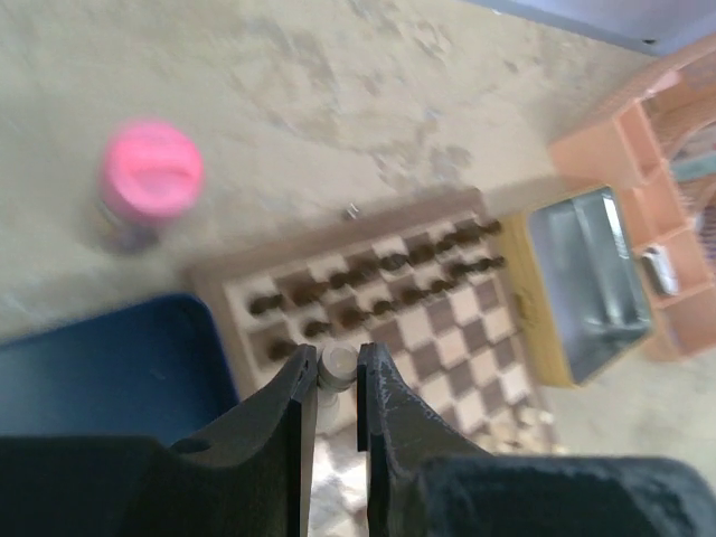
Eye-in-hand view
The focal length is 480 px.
1. For this image, determine the depth of point (140, 130).
[a] 11.0 cm [b] 5.8 cm [c] 3.1 cm [d] 20.6 cm
[d] 20.6 cm
2. How far is point (462, 308) from me, looking through this camera?
[a] 75.4 cm [b] 42.7 cm
[b] 42.7 cm
3. How far would I have to move to get from point (184, 76) to point (539, 383) in a straight line?
[a] 16.1 cm [b] 41.5 cm [c] 25.9 cm
[b] 41.5 cm
4. From this vantage point, how far off is point (184, 76)?
[a] 7.4 cm [b] 35.2 cm [c] 16.1 cm [d] 3.4 cm
[b] 35.2 cm
5. distance camera point (618, 250)
[a] 55.4 cm [b] 88.3 cm
[a] 55.4 cm
6. Depth reading at point (426, 83)?
[a] 22.4 cm [b] 48.3 cm [c] 104.5 cm [d] 225.9 cm
[b] 48.3 cm
7. Give me the depth of point (539, 383).
[a] 83.8 cm [b] 47.0 cm [c] 14.8 cm [d] 26.4 cm
[b] 47.0 cm
